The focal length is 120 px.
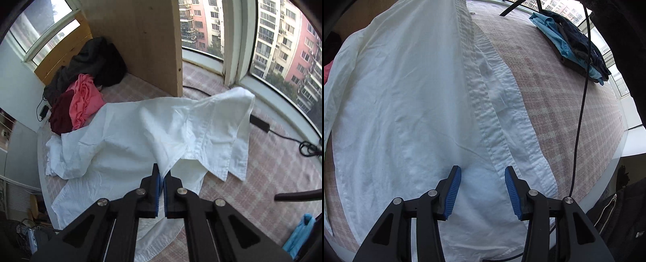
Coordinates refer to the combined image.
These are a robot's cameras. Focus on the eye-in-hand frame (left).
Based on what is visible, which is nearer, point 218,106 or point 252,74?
point 218,106

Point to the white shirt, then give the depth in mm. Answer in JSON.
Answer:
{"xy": [128, 141], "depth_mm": 220}

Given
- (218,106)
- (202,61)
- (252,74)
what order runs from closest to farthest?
1. (218,106)
2. (252,74)
3. (202,61)

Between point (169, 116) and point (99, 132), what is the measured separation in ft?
0.497

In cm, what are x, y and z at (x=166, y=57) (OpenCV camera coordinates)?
(1.0, -15.1, 21.0)

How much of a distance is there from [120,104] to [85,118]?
0.164 m

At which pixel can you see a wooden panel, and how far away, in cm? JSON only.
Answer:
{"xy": [145, 40], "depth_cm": 21.2}

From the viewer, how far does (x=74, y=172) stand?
0.756 ft

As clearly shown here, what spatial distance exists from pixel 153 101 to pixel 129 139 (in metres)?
0.089

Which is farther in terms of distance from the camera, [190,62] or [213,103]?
[190,62]

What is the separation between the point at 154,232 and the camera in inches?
6.40

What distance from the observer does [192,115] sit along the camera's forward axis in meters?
0.205

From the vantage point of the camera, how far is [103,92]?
381 mm

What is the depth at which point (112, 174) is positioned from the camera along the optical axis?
22.1 centimetres

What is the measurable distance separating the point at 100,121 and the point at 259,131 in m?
0.344

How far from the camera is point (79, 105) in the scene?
0.308 metres

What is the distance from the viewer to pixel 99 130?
0.242 m

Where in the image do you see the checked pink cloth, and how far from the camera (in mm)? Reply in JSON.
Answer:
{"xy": [261, 171], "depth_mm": 167}

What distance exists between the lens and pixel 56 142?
0.338 m

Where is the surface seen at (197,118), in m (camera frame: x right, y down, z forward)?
(0.060, -0.027, 0.200)
